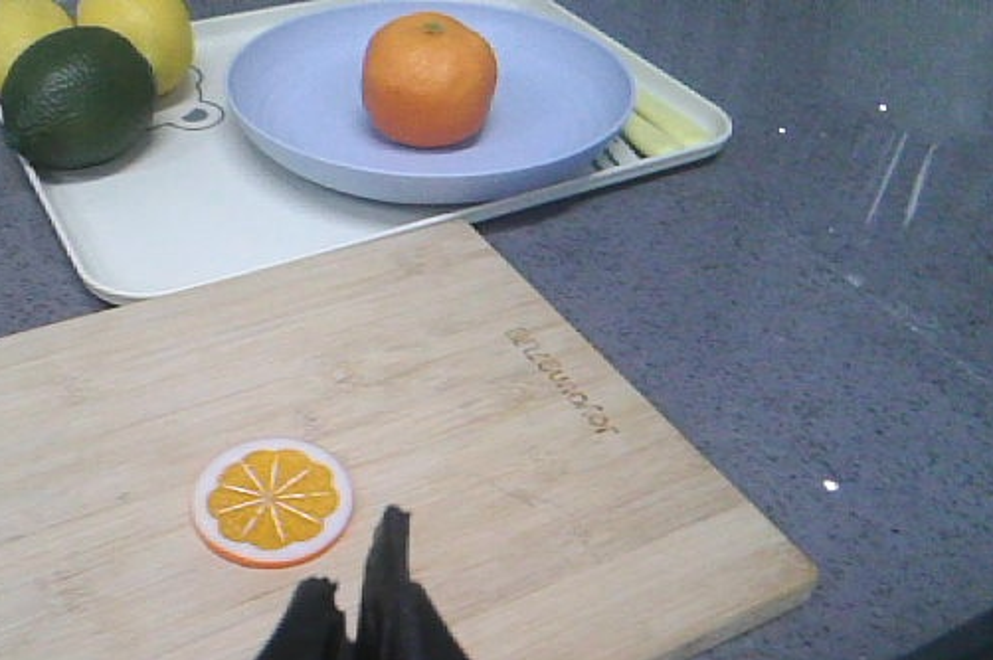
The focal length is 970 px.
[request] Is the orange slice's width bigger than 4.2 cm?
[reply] yes
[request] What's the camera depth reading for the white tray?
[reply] 50.3 cm
